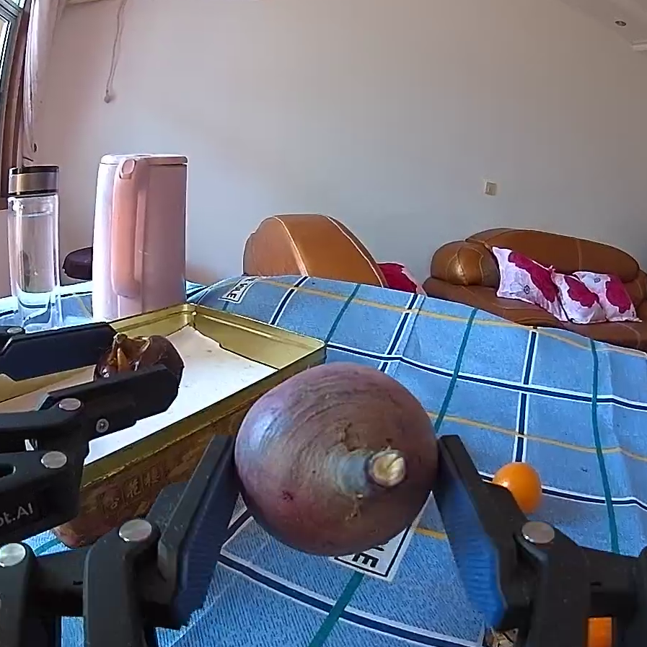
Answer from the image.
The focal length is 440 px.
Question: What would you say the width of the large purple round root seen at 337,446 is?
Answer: 47 mm

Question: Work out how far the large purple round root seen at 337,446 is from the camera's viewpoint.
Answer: 91 mm

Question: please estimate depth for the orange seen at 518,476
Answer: 259 mm

